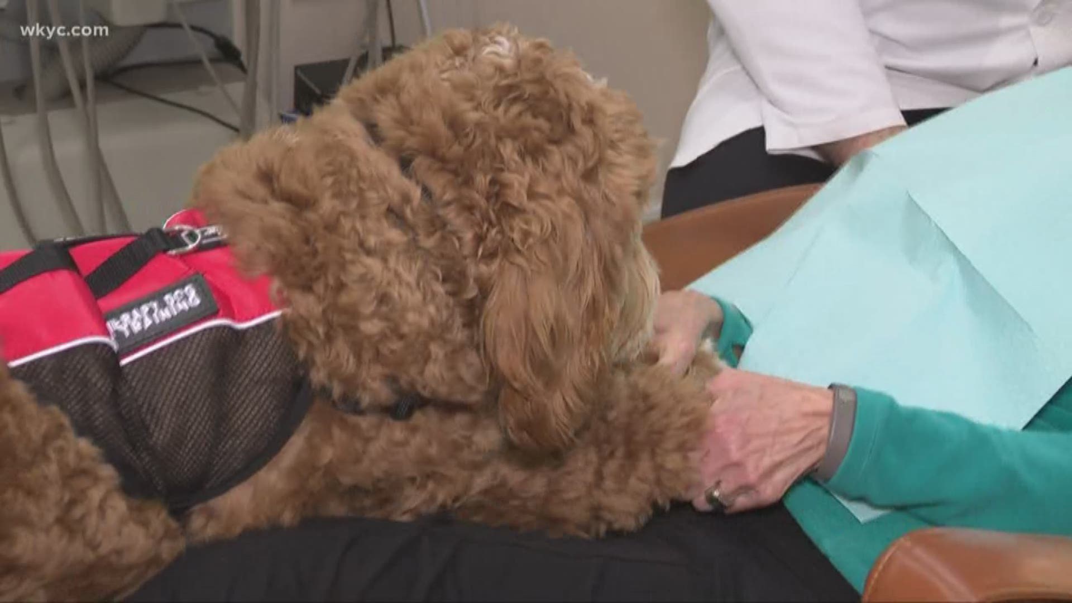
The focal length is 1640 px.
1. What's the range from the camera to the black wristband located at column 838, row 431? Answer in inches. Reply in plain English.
It's roughly 40 inches from the lens.
